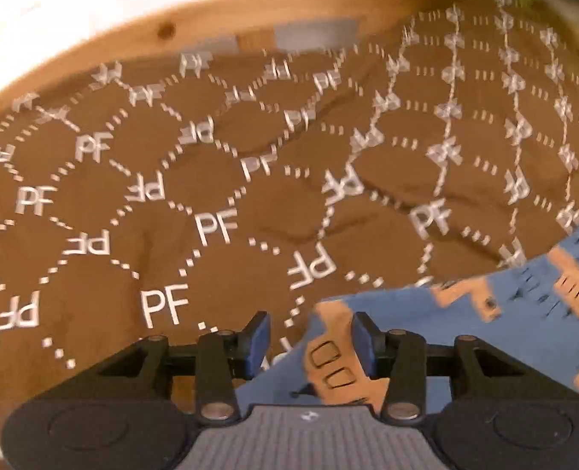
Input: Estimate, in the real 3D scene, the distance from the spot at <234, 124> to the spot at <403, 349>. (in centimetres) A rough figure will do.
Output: 26 centimetres.
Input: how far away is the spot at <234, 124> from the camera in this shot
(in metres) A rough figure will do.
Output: 0.28 metres.
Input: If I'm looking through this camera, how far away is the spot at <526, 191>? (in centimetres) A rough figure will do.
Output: 22 centimetres.
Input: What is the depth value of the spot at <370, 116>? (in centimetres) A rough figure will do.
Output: 30 centimetres.
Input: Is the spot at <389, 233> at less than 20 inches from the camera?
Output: Yes.
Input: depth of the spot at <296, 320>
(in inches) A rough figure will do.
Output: 7 inches.
